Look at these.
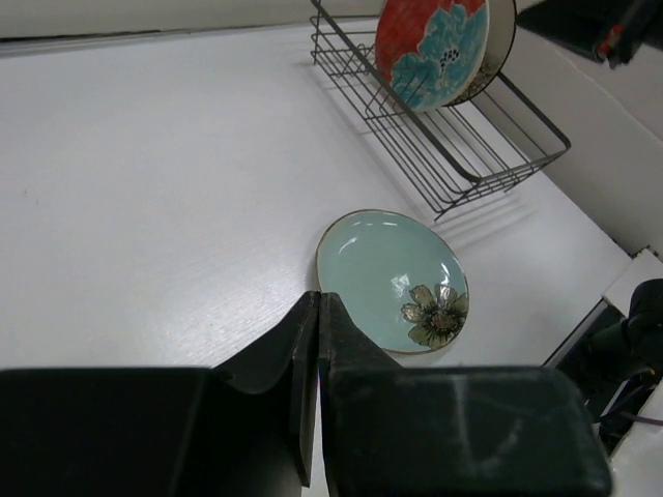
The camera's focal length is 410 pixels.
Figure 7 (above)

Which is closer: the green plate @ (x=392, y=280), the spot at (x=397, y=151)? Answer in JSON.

{"estimate": "green plate @ (x=392, y=280)"}

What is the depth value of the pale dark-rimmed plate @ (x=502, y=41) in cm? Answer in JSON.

{"estimate_cm": 60.9}

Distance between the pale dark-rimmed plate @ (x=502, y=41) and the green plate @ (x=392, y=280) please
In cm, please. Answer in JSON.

{"estimate_cm": 41.2}

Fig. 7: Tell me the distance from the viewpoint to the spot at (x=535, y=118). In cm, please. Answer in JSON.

{"estimate_cm": 77.9}

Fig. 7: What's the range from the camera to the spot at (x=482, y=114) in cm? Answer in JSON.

{"estimate_cm": 79.8}

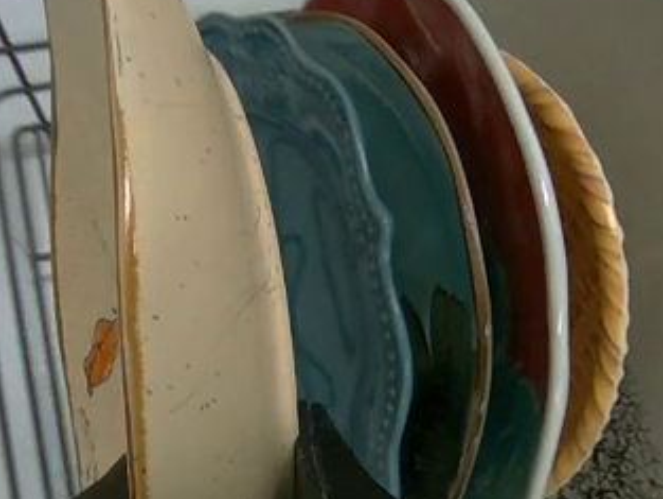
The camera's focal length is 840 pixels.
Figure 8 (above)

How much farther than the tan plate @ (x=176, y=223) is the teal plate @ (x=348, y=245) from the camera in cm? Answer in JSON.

{"estimate_cm": 12.2}

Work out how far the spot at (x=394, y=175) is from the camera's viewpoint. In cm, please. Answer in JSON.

{"estimate_cm": 22.2}

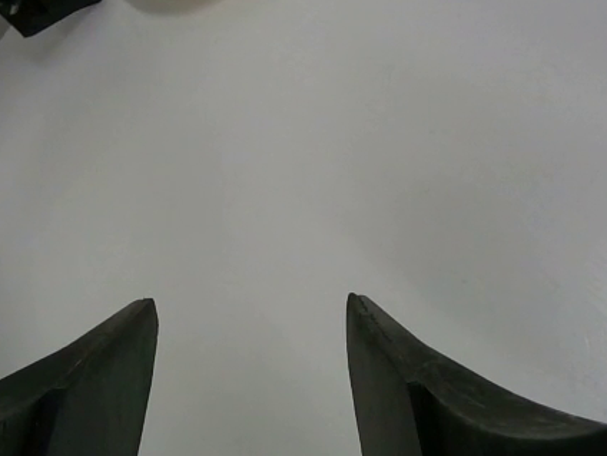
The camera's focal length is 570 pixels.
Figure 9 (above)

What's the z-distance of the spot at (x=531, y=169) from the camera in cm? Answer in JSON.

{"estimate_cm": 31.1}

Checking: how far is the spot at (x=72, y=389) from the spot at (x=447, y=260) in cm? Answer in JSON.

{"estimate_cm": 25.5}

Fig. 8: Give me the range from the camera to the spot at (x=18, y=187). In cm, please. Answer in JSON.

{"estimate_cm": 39.9}

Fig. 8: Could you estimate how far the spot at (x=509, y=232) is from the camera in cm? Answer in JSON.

{"estimate_cm": 21.5}

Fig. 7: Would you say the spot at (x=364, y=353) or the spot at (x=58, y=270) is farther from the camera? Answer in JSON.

{"estimate": "spot at (x=58, y=270)"}

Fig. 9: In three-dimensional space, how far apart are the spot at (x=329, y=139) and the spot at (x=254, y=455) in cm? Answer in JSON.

{"estimate_cm": 19.5}

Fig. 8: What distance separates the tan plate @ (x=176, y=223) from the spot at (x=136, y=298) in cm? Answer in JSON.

{"estimate_cm": 1.3}

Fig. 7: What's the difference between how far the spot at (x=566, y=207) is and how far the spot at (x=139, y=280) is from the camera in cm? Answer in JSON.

{"estimate_cm": 30.7}

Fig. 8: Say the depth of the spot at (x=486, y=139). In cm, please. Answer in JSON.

{"estimate_cm": 21.9}

